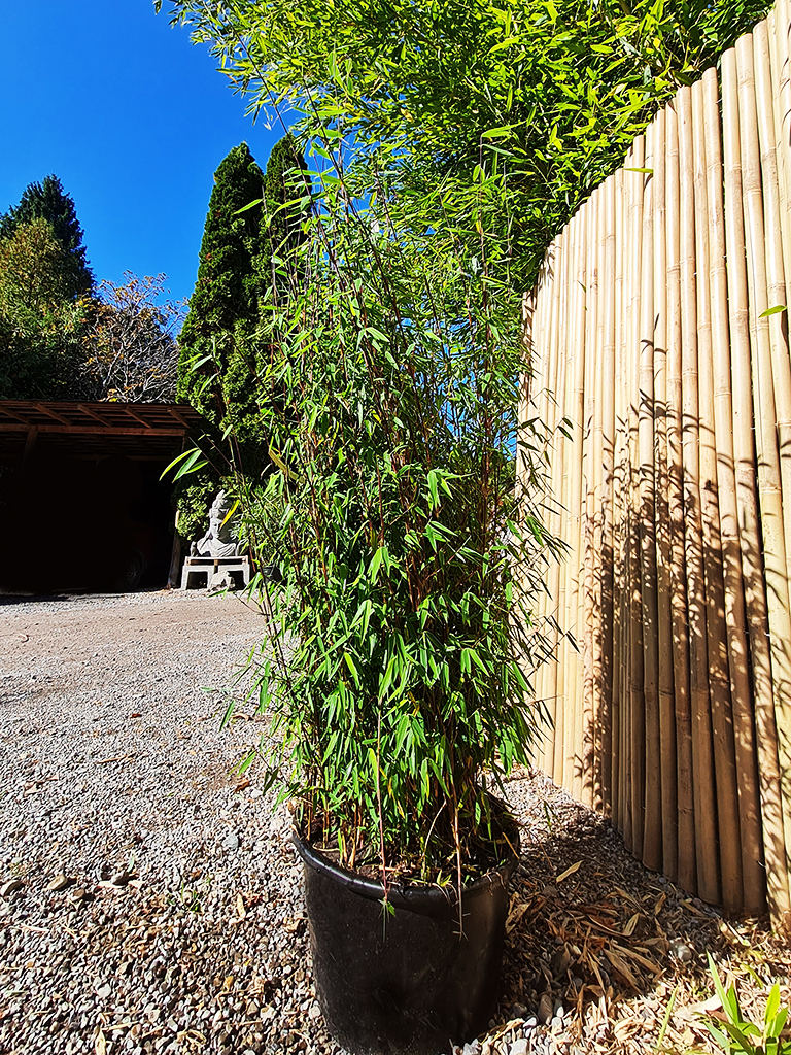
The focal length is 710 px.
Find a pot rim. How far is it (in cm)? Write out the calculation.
Pixel: (401, 890)
Edges: (304, 861), (504, 886)
Apparent size = √((504 - 304)² + (886 - 861)²) = 202 px
Actual size ≈ 45.2 cm
Depth = focal length · actual size / apparent size = 710 · 45.2 / 202 = 158.9 cm
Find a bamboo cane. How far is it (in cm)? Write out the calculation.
Pixel: (728, 519)
Edges: (709, 70), (753, 906)
Apparent size = √((753 - 709)² + (906 - 70)²) = 837 px
Actual size ≈ 221.2 cm
Depth = focal length · actual size / apparent size = 710 · 221.2 / 837 = 187.6 cm
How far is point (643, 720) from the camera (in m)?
2.05
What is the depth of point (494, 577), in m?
1.71
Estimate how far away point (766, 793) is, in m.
1.80
